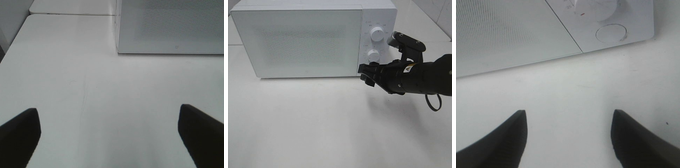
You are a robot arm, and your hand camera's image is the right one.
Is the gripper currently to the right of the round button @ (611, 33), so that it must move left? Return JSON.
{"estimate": false}
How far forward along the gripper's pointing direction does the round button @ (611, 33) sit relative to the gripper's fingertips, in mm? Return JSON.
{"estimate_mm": 113}
